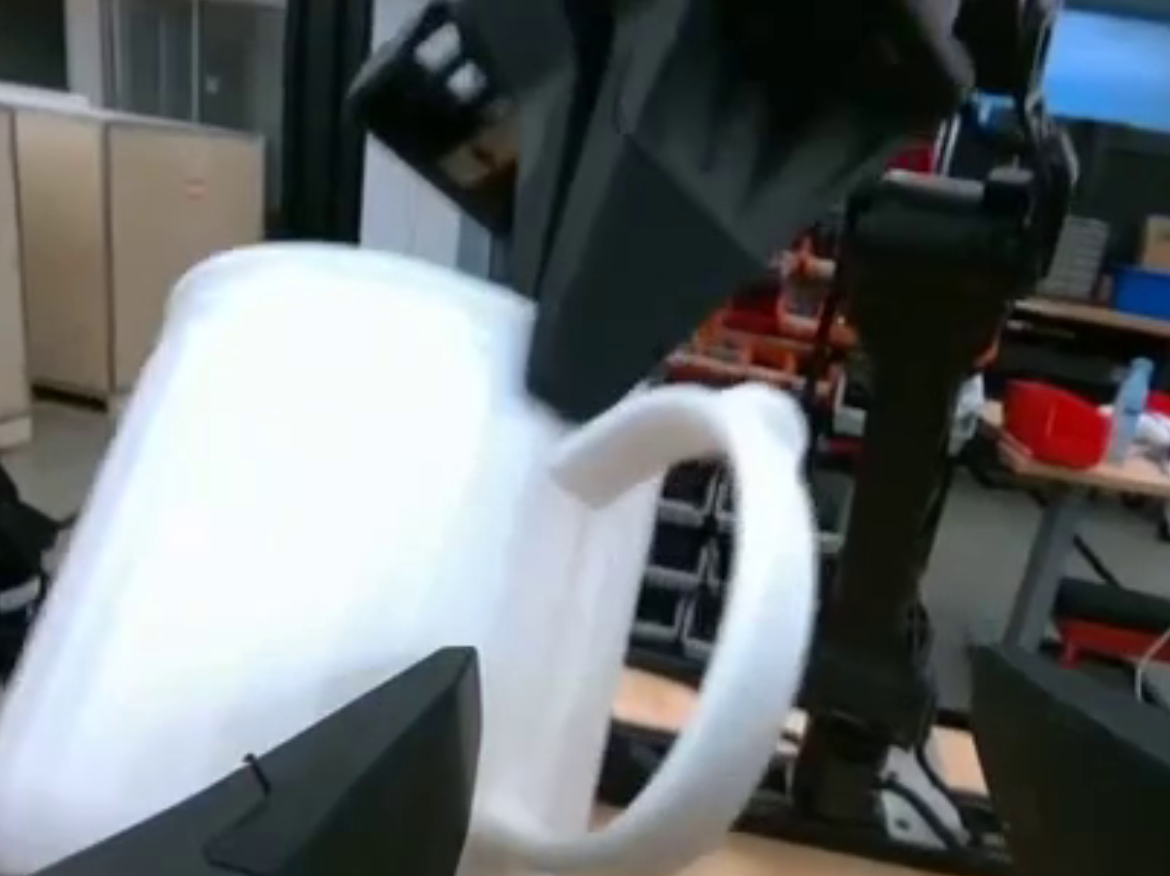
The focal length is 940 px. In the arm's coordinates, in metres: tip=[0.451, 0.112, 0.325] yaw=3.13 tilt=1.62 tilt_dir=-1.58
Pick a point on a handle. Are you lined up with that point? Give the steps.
Handle: pixel (676, 426)
Where the gripper would land if lowered straight down: (725, 680)
Offset right in the picture ≈ -0.009 m
Offset up in the picture ≈ 0.012 m
Picture right, in the arm's axes = (cos(yaw), sin(yaw)) = (cos(3.13), sin(3.13)) = (-1.000, 0.012)
Picture up, in the arm's axes = (-sin(yaw), cos(yaw)) = (-0.012, -1.000)
Move = offset right × picture right + offset up × picture up = -0.009 × (-1.000, 0.012) + 0.012 × (-0.012, -1.000) = (0.009, -0.012) m
New position = tip + move = (0.451, 0.112) + (0.009, -0.012) = (0.460, 0.100) m
Length of the move = √(0.009² + (-0.012)²) = 0.015 m
Lined up (within 0.02 m)? 0.015 < 0.02, so yes
